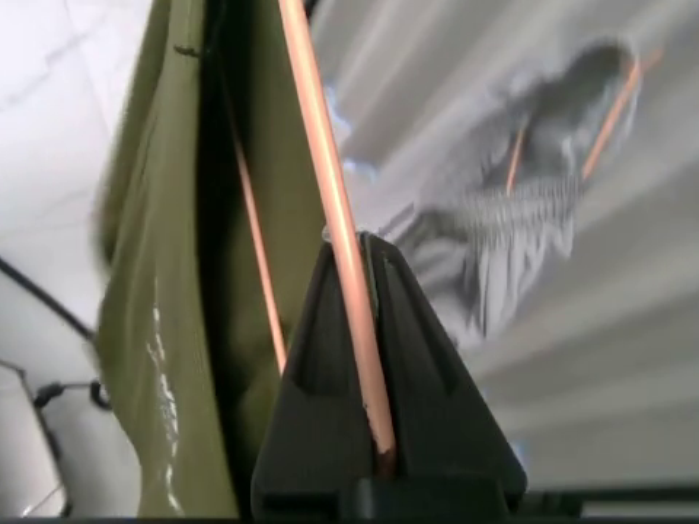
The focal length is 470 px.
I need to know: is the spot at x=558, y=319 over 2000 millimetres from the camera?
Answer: No
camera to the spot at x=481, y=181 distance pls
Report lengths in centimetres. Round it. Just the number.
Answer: 51
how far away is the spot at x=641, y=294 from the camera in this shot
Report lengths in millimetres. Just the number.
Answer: 1008
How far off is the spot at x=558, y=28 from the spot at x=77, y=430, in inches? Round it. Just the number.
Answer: 53
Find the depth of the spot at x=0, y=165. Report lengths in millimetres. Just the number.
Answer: 1140
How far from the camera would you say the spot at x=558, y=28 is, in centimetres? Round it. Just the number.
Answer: 102
